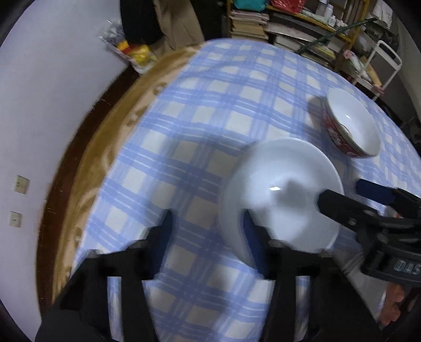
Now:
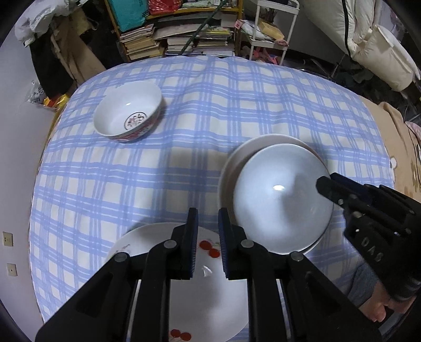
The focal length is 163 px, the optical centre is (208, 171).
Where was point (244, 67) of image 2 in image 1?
[384, 119]
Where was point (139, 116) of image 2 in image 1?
hidden
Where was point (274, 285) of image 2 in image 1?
on the gripper
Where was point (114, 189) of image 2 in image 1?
hidden
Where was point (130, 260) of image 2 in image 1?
on the gripper
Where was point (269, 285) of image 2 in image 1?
on the gripper
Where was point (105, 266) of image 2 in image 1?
on the gripper
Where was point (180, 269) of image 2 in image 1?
on the gripper
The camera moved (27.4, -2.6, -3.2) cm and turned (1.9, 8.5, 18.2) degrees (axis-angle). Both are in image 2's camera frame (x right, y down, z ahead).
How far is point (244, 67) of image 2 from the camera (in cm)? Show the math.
Match in image 1: (384, 119)
Lens distortion: too large to triangulate
Depth ~ 29.8 cm
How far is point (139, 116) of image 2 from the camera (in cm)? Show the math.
Match in image 1: hidden, so can't triangulate
Depth ~ 24.8 cm
